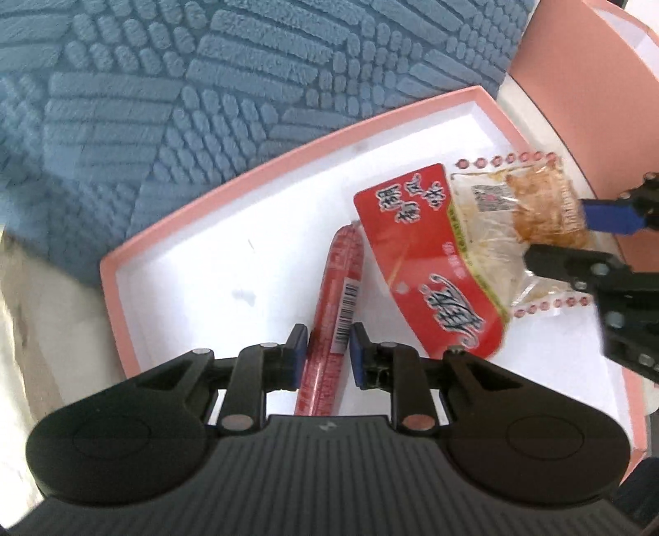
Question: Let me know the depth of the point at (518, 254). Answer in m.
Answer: around 0.133 m

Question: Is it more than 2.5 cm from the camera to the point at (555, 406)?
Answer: yes

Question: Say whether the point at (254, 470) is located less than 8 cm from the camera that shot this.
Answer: yes

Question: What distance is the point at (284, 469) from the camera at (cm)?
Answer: around 4.6 cm

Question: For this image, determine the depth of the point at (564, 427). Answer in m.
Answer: around 0.046 m

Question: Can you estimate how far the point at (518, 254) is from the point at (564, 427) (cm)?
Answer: around 10.5 cm

